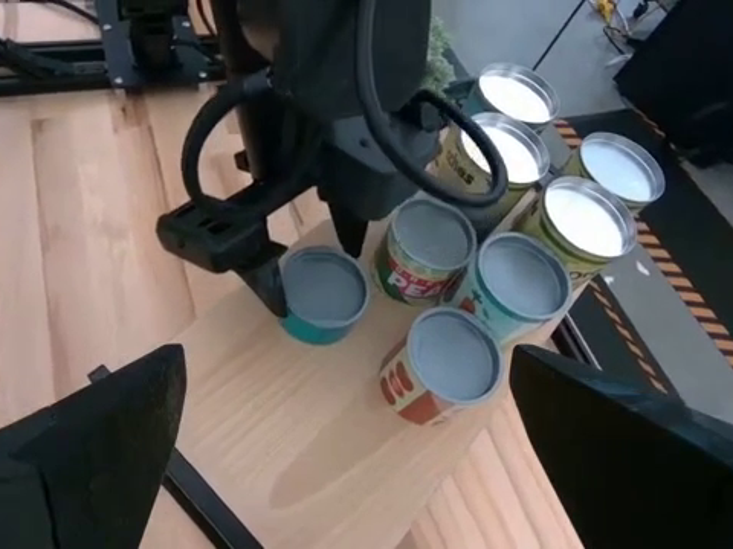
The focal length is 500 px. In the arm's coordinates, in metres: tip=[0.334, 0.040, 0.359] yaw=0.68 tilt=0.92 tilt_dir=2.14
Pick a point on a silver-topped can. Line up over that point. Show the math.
Silver-topped can: at (579, 220)
Spot straight below the gripper: (270, 499)
Error right in the image ~ 0.194 m
Error up in the image ~ 0.166 m
Image right, in the arm's axes = (cos(yaw), sin(yaw)) = (cos(0.68), sin(0.68)) = (0.778, 0.629)
Image up, in the arm's axes = (-sin(yaw), cos(yaw)) = (-0.629, 0.778)
Move = error right * image right + error up * image up = 0.194 * (0.778, 0.629) + 0.166 * (-0.629, 0.778) = (0.047, 0.251) m
New position = tip + move = (0.334, 0.040) + (0.047, 0.251) = (0.381, 0.291) m
Length of the move = sqrt(0.047**2 + 0.251**2) = 0.255 m
Lined up before the move (within 0.02 m)? 0.255 >= 0.02, so no
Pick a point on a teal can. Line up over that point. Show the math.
Teal can: at (324, 279)
Spot straight below the gripper: (270, 499)
Error right in the image ~ 0.030 m
Error up in the image ~ 0.144 m
Image right, in the arm's axes = (cos(yaw), sin(yaw)) = (cos(0.68), sin(0.68)) = (0.778, 0.629)
Image up, in the arm's axes = (-sin(yaw), cos(yaw)) = (-0.629, 0.778)
Move = error right * image right + error up * image up = 0.030 * (0.778, 0.629) + 0.144 * (-0.629, 0.778) = (-0.067, 0.131) m
New position = tip + move = (0.334, 0.040) + (-0.067, 0.131) = (0.267, 0.171) m
Length of the move = sqrt((-0.067)**2 + 0.131**2) = 0.147 m
Lined up before the move (within 0.02 m)? 0.147 >= 0.02, so no
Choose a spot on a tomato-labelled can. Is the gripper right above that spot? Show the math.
Tomato-labelled can: at (443, 363)
Spot straight below the gripper: (270, 499)
Error right in the image ~ 0.102 m
Error up in the image ~ 0.076 m
Image right, in the arm's axes = (cos(yaw), sin(yaw)) = (cos(0.68), sin(0.68)) = (0.778, 0.629)
Image up, in the arm's axes = (-sin(yaw), cos(yaw)) = (-0.629, 0.778)
Move = error right * image right + error up * image up = 0.102 * (0.778, 0.629) + 0.076 * (-0.629, 0.778) = (0.032, 0.123) m
New position = tip + move = (0.334, 0.040) + (0.032, 0.123) = (0.366, 0.163) m
Length of the move = sqrt(0.032**2 + 0.123**2) = 0.127 m
Lined up (within 0.02 m)? 0.127 >= 0.02, so no
